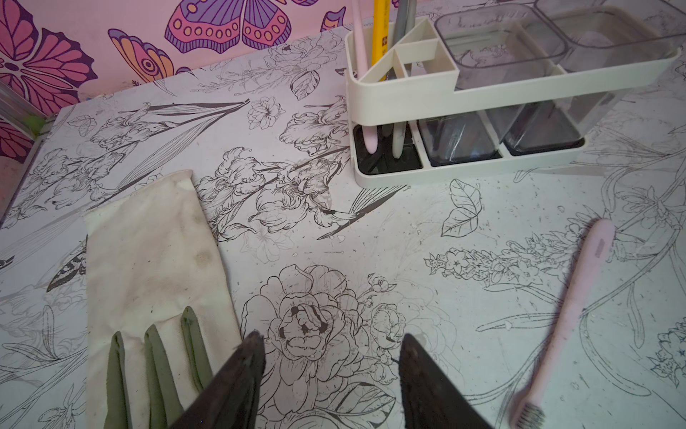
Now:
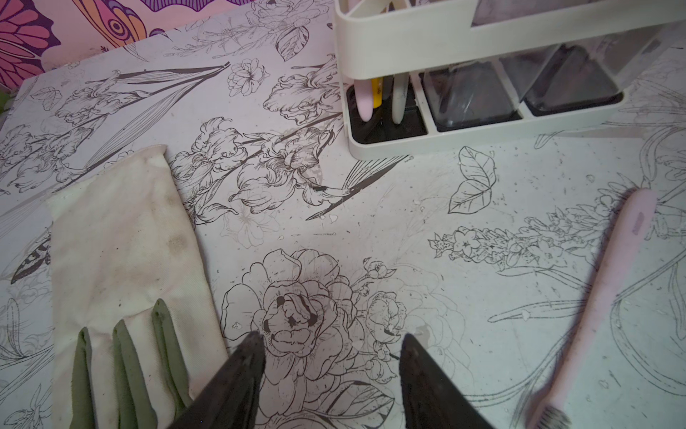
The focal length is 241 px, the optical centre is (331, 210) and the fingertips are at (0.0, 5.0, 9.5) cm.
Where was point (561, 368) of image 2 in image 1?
[538, 372]
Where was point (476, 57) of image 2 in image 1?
[460, 112]
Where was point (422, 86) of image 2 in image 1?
[417, 127]
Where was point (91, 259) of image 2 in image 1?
[124, 270]
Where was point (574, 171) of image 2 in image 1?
[547, 203]
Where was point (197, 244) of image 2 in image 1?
[220, 258]
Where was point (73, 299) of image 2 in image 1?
[107, 305]
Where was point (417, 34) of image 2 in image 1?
[412, 94]
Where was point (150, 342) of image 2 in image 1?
[179, 344]
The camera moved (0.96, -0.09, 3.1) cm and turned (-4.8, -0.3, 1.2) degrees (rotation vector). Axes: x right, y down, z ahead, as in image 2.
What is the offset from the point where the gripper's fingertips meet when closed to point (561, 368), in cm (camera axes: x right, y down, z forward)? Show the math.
Match in image 1: (538, 372)
Lens distortion: small
With the camera's turn undone = (538, 372) rotated by (4.8, 0.3, -1.2) degrees = (533, 341)
Disparity in x = 533 - 561 = -28 px
Pixels from centre = 533 - 331 = 202 px
Depth = (focal length * move right - pixels from centre * move ahead) / disparity = (241 * 0.96 - 202 * 3.1) / (-28) = (231.36 - 626.2) / (-28) = -394.84 / (-28) = 14.1 cm
Right of the camera ≈ 13.5 cm
Down from the camera ≈ 8.7 cm
Offset = (right, down, depth) - fingertips = (13.5, 8.7, 14.1) - (0.0, 5.0, 9.5) = (13.5, 3.7, 4.6) cm
If I closed now, would that point be between the fingertips? no
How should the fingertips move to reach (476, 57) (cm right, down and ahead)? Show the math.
Match in image 1: (460, 112)
Lens distortion: small
With the camera's turn undone = (460, 112) rotated by (4.8, 0.3, -1.2) degrees = (464, 84)
Disparity in y = 84 - 57 = 27 px
Pixels from centre = 84 - 210 = -126 px
Depth = (focal length * move down - pixels from centre * move ahead) / disparity = (241 * (-0.09) - (-126) * 3.1) / 27 = (-21.69 - (-390.6)) / 27 = 368.91 / 27 = 13.7 cm
Right of the camera ≈ 8.3 cm
Down from the camera ≈ -8.1 cm
Offset = (right, down, depth) - fingertips = (8.3, -8.1, 13.7) - (0.0, 5.0, 9.5) = (8.3, -13.1, 4.2) cm
If I closed now, would that point be between the fingertips? no
